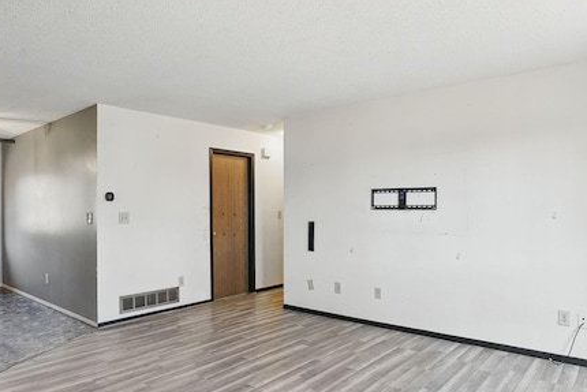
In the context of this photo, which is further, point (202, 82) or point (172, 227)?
point (172, 227)

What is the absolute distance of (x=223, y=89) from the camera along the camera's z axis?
4243 mm

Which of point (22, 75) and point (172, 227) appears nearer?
point (22, 75)

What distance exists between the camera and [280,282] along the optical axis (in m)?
7.12

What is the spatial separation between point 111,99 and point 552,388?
4819mm

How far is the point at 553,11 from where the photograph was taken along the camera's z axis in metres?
2.77

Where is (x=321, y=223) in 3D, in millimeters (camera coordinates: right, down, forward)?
(340, 348, 5280)

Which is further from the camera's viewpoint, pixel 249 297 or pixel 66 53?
pixel 249 297

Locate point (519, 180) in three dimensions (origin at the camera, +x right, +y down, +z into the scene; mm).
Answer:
(2032, -129, 3924)

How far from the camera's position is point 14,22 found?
2624 millimetres

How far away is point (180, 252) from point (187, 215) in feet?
1.68

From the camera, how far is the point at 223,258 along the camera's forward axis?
6.17 metres

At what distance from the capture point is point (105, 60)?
3.35 meters

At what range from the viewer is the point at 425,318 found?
4.41 meters

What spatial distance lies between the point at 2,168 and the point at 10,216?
936 millimetres

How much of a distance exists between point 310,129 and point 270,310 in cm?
241

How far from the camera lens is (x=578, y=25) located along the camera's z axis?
9.79 feet

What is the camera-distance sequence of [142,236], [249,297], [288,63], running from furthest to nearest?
[249,297] > [142,236] > [288,63]

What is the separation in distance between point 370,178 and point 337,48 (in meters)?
1.93

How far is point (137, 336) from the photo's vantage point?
425 cm

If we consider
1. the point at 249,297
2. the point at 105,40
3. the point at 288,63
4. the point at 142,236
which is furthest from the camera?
the point at 249,297

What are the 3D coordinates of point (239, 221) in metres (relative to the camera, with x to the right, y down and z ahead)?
(-0.85, 0.41, 6.49)

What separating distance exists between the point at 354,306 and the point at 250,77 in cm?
284
